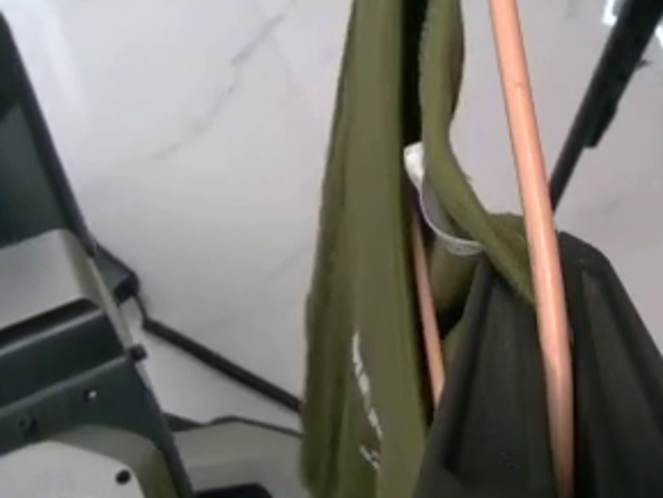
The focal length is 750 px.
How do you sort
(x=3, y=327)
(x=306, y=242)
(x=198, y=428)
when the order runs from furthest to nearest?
(x=306, y=242)
(x=198, y=428)
(x=3, y=327)

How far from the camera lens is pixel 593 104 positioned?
825 mm

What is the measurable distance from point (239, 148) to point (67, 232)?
3.217 ft

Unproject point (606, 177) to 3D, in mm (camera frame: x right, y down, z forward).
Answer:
(552, -146, 1438)

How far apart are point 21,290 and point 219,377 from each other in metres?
0.770

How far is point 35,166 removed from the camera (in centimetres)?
49.8

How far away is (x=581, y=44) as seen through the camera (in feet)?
5.350

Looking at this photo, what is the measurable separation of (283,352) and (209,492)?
15.13 inches

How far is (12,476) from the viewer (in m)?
0.411

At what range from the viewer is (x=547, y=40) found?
1.638 m

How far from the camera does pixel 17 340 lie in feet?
1.446

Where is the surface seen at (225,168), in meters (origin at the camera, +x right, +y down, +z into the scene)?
(-0.182, -0.144, 1.411)

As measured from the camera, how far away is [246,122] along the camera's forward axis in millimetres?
1468

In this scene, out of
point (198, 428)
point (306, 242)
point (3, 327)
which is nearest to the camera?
point (3, 327)

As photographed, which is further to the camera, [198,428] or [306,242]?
[306,242]

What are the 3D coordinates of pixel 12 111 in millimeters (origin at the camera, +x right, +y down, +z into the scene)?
(-196, -86, 518)

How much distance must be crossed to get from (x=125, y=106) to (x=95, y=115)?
54mm

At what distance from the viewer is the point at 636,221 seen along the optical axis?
4.535 ft

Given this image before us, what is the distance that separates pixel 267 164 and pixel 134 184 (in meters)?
0.229

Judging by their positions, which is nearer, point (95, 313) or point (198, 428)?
point (95, 313)

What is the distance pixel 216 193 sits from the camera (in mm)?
1381

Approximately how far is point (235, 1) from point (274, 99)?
28.4 cm

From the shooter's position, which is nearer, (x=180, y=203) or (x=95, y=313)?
(x=95, y=313)
